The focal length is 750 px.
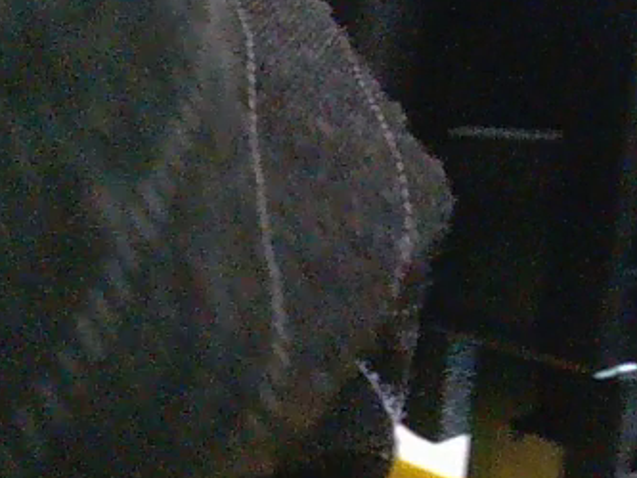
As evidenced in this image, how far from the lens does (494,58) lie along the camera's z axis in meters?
0.088

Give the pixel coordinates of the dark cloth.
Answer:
(44, 171)

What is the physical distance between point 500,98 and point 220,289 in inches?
1.77

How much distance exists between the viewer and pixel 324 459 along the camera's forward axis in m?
0.071

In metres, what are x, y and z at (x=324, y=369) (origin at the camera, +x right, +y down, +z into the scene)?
(0.000, 0.011, 0.063)

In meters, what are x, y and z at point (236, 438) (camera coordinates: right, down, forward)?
(-0.007, 0.016, 0.060)

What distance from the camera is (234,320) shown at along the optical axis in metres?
0.058

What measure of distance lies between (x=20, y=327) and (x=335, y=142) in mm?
30

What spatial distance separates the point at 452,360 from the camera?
92mm

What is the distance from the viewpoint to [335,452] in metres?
0.071

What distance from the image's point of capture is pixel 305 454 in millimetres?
69

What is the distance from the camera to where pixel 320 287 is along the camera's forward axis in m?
0.064

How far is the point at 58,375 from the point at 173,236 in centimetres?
1.3

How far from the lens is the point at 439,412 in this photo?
0.310 feet
